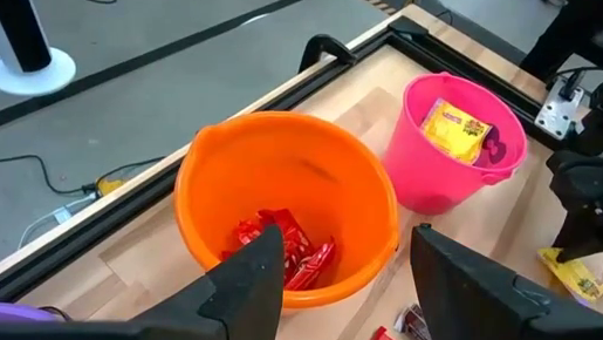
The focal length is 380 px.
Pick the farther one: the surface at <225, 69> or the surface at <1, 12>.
The surface at <225, 69>.
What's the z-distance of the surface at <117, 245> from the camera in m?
Approximately 0.37 m.
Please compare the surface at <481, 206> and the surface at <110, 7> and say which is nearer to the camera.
The surface at <481, 206>.
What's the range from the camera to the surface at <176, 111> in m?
Approximately 1.61 m.
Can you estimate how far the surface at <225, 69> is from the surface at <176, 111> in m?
Approximately 0.36 m.
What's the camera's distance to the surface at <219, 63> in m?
Approximately 1.84 m.
